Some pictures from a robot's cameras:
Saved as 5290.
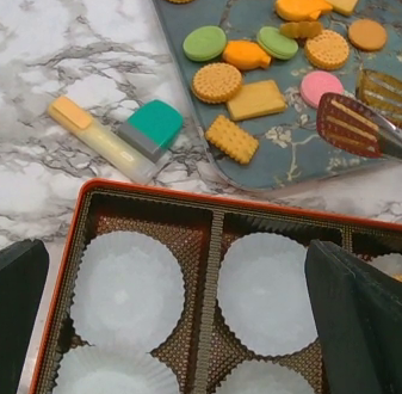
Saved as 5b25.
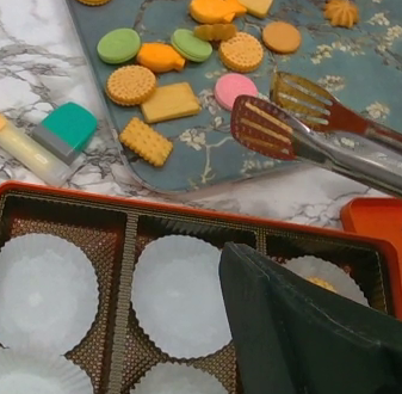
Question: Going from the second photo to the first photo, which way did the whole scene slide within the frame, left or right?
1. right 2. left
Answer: 1. right

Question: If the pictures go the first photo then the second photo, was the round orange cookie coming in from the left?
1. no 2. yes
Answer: 1. no

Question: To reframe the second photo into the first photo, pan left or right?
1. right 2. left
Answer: 2. left

